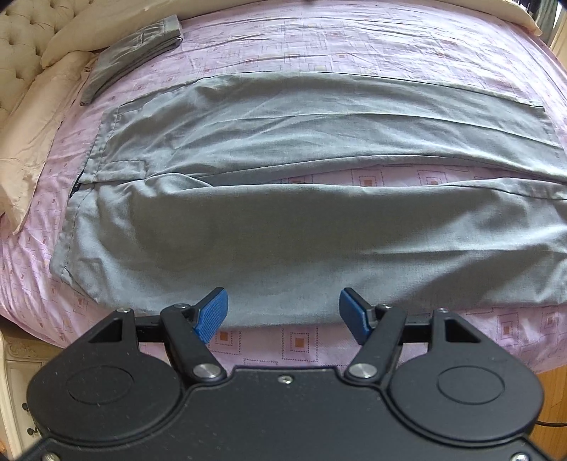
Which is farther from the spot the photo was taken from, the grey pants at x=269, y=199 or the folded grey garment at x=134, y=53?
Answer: The folded grey garment.
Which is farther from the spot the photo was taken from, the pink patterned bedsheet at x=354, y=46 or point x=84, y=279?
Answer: The pink patterned bedsheet at x=354, y=46.
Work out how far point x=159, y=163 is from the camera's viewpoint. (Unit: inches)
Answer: 12.9 in.
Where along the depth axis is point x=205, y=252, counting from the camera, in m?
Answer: 0.276 m.
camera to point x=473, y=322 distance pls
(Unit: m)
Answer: 0.219 m.
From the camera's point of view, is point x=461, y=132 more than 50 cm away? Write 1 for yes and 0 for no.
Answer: 0
